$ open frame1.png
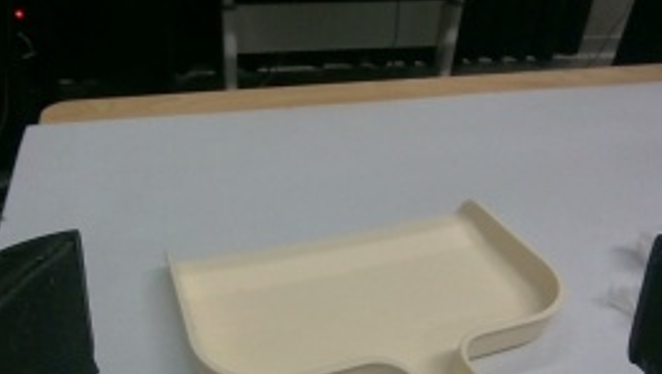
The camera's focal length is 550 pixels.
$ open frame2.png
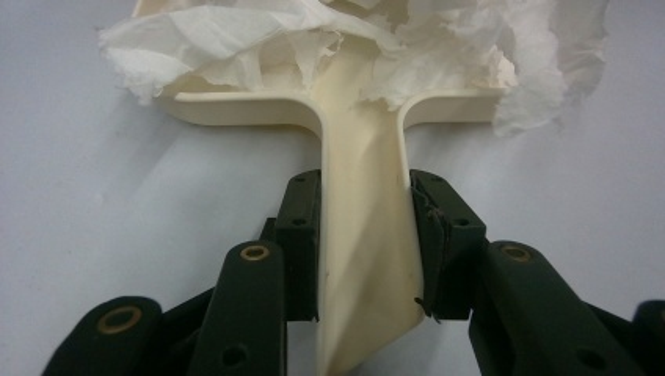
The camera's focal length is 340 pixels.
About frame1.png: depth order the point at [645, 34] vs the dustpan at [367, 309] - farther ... The point at [645, 34].
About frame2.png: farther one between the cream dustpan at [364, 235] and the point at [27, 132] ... The point at [27, 132].
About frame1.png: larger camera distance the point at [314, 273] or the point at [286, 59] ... The point at [286, 59].
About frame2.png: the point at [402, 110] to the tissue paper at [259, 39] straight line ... 1.8 inches.
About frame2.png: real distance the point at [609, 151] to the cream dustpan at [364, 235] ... 4.4 inches.
